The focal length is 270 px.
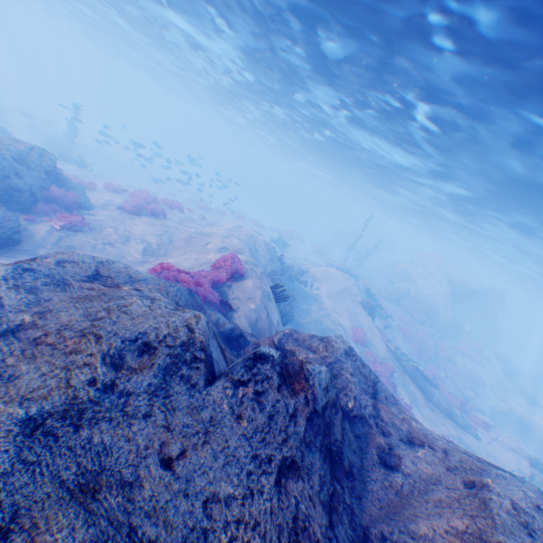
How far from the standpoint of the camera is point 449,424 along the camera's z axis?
15.3 m

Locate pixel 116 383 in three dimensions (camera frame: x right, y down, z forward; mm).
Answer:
(-1915, 1390, 3357)

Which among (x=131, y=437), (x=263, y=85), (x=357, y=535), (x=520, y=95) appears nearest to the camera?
(x=131, y=437)

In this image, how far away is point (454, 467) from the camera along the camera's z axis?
4.78 meters

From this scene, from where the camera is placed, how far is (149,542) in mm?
2502

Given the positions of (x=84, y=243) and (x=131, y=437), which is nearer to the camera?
(x=131, y=437)

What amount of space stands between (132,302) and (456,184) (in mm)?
21806

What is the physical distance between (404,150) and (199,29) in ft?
50.4

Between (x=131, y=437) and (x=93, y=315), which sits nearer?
(x=131, y=437)

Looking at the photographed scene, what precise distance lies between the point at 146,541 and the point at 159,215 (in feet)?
51.9

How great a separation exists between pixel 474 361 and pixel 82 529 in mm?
35376

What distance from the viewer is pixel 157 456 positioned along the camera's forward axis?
3027mm

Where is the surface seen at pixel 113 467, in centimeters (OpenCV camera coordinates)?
(-164, 204, 282)

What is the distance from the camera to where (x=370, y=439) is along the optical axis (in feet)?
16.6

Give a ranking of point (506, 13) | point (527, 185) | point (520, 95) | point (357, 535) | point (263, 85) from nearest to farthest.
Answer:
point (357, 535) < point (506, 13) < point (520, 95) < point (527, 185) < point (263, 85)

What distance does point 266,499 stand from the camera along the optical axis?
10.4ft

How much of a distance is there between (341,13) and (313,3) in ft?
3.82

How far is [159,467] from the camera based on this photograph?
297cm

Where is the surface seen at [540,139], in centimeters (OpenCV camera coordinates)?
(1014, -497, 1022)

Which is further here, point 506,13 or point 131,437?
point 506,13

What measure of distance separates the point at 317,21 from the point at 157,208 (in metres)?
12.2

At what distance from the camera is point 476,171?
1547cm

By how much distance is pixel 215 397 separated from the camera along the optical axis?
12.1 ft
